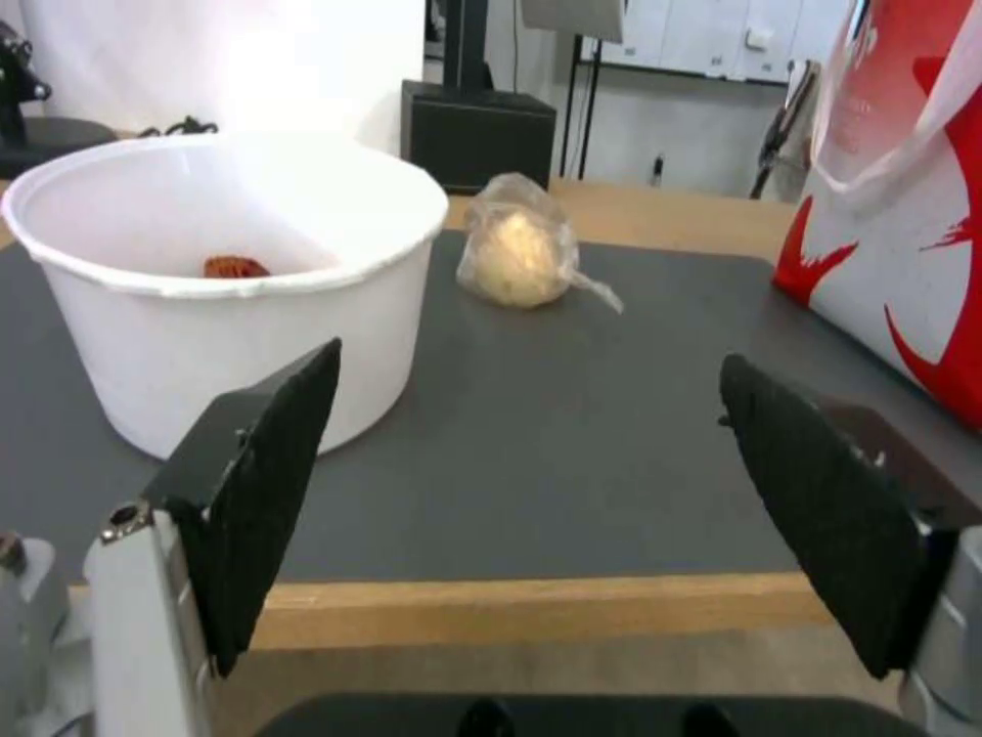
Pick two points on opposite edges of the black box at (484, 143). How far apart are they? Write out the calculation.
Real size ≈ 20.9 cm
Opposite edges: (401, 133), (551, 151)
Size in the image = √((551 − 401)² + (151 − 133)²) = 151 px
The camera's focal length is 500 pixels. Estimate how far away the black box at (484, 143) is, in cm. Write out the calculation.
Distance = focal length × real size / size in the image = 500 × 20.9 / 151 = 69.2 cm
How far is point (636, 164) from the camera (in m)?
3.182
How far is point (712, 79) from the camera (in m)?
2.867
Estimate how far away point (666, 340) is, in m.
0.437
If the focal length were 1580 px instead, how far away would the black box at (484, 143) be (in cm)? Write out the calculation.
Distance = focal length × real size / size in the image = 1580 × 20.9 / 151 = 218.7 cm
